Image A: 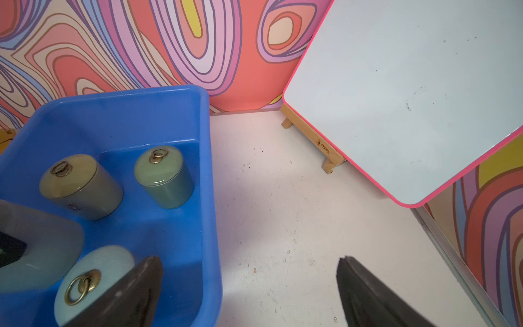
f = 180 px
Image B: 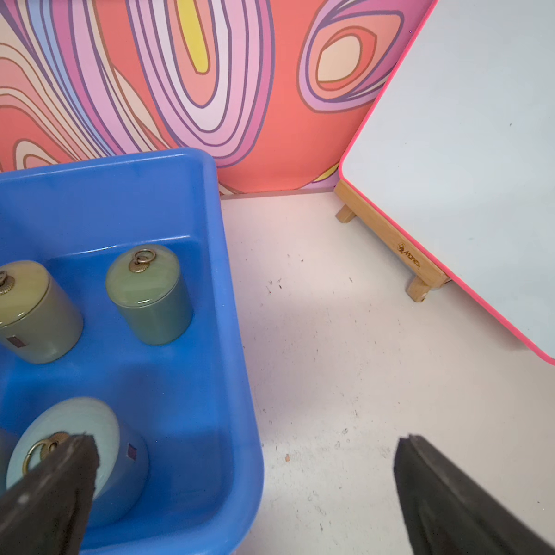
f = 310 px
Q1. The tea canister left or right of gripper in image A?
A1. Left.

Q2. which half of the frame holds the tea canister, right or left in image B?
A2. Left.

